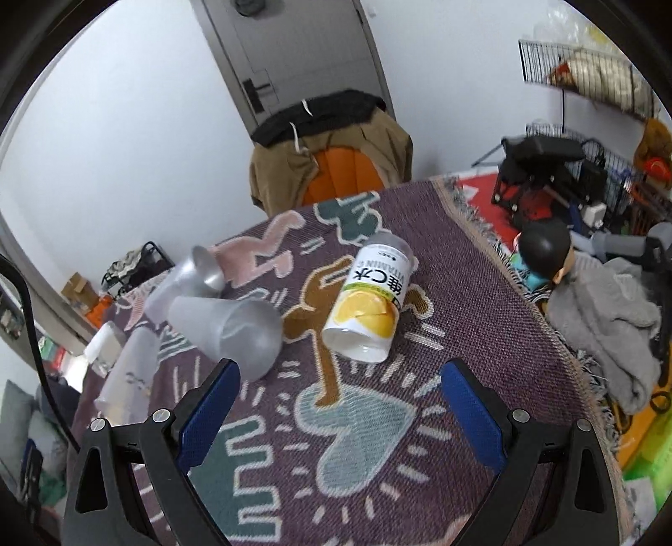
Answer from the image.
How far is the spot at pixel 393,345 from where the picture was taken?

0.249 m

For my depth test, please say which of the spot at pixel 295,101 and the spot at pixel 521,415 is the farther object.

The spot at pixel 295,101

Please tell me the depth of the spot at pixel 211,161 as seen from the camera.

1.339 m

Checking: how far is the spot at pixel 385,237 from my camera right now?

0.266 m

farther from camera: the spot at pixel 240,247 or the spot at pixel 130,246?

The spot at pixel 130,246

